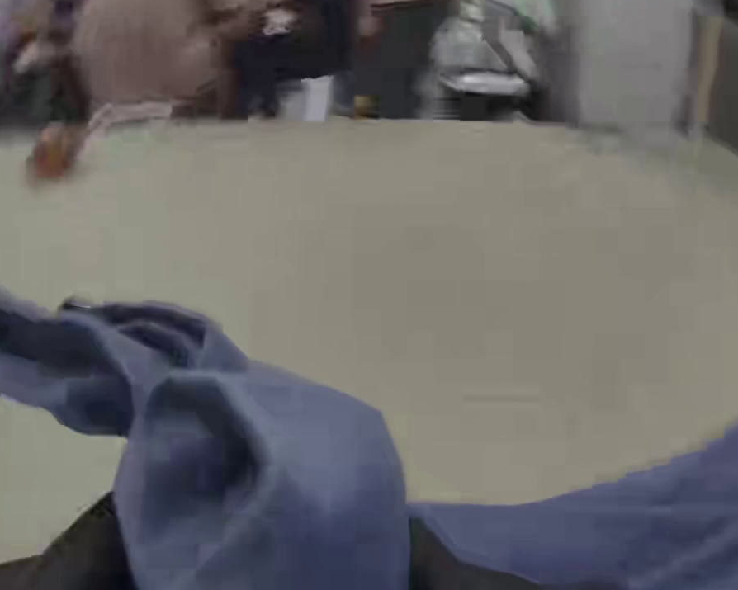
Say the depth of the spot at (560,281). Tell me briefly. 0.458m from the camera.
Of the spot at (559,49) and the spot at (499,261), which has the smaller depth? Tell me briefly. Pretty sure it's the spot at (499,261).
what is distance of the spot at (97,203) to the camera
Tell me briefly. Close to 0.582m.
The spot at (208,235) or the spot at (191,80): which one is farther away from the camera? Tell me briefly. I think the spot at (191,80).
